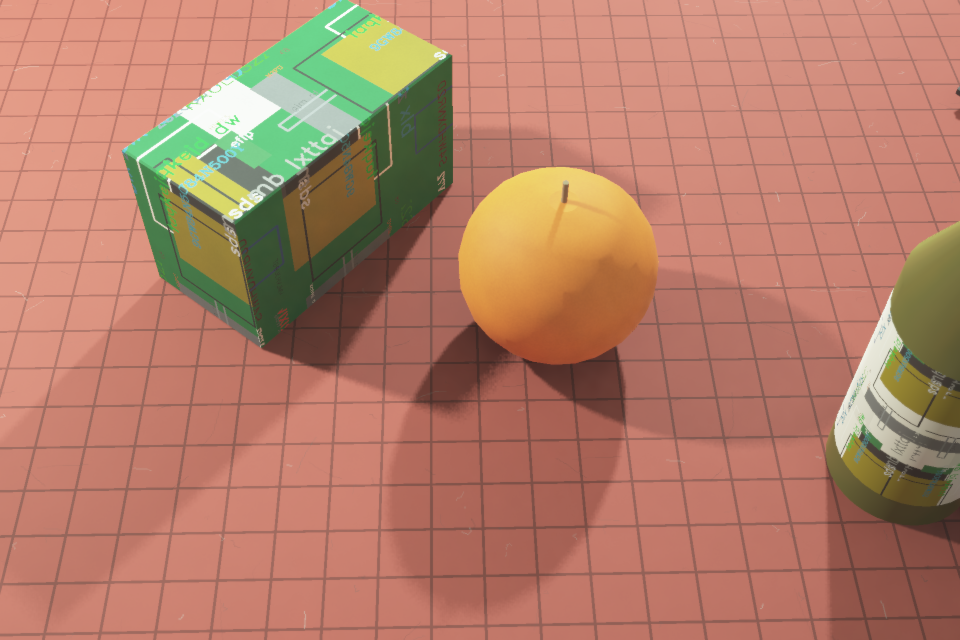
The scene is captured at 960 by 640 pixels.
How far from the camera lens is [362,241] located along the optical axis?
53.4cm

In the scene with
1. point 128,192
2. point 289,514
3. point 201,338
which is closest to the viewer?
point 289,514

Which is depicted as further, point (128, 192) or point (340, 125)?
point (128, 192)

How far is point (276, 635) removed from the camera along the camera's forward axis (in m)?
0.430

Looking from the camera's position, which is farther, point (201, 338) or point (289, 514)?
point (201, 338)

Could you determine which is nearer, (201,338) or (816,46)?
(201,338)

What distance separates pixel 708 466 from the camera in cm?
47.7

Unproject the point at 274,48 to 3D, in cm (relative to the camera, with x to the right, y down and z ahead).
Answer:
(-9.0, -11.9, 51.5)

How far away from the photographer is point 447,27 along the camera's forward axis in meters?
0.653

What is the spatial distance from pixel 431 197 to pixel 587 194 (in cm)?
11.9

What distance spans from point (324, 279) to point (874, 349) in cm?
23.5

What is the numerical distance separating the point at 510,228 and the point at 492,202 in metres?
0.020

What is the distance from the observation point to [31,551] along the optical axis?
45.0 cm

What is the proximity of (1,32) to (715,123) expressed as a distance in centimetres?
38.9

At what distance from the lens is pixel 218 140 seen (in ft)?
1.569

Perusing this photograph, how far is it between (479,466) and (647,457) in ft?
0.225

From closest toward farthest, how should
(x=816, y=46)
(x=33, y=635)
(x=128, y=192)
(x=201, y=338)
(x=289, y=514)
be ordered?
1. (x=33, y=635)
2. (x=289, y=514)
3. (x=201, y=338)
4. (x=128, y=192)
5. (x=816, y=46)

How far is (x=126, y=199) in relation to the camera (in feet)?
1.859

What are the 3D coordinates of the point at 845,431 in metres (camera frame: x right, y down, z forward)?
(0.141, 0.043, 0.456)

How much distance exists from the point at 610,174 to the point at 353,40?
0.145 m

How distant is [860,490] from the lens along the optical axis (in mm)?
460

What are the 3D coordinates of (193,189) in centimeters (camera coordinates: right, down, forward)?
(-11.2, -5.1, 46.1)

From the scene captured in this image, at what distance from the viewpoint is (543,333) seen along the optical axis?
1.521 ft
